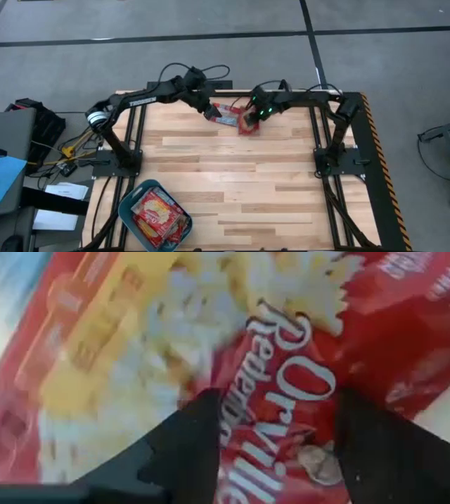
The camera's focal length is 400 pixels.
gripper-frame offset to the red popcorn bag seen at <311, 348>	right by 0.006 m, then up by 0.021 m, then back by 0.011 m
